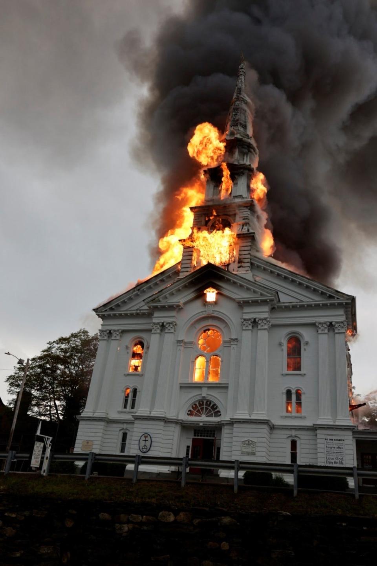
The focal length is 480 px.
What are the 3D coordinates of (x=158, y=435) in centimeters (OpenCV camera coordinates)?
(-204, 1022, 3203)

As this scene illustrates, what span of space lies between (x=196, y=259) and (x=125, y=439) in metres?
15.0

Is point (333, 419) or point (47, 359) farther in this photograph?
point (47, 359)

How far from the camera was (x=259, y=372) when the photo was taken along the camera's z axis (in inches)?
1254

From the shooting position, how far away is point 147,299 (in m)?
37.6

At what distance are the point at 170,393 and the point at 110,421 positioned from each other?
513 centimetres

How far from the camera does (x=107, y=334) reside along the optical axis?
126 feet

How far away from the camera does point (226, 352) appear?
34.2 m

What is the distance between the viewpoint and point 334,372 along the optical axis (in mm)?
31344

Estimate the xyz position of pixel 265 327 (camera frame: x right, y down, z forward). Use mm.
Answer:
(5375, 3105, 33219)

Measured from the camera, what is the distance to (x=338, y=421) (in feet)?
97.8

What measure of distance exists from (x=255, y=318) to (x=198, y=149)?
22856mm

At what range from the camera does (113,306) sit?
38.8m

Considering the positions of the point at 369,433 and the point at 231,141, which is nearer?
the point at 369,433

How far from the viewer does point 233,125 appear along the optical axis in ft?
163

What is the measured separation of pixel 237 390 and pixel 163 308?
28.2ft

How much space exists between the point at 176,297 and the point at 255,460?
13.2m

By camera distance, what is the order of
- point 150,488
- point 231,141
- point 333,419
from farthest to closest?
point 231,141 → point 333,419 → point 150,488

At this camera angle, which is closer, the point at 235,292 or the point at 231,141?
the point at 235,292

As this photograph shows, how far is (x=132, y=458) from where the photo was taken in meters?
20.3

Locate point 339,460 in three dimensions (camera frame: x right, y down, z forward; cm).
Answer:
(909, 1065, 2864)

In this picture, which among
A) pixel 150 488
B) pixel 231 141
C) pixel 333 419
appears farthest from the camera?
pixel 231 141

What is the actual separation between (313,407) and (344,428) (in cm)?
242
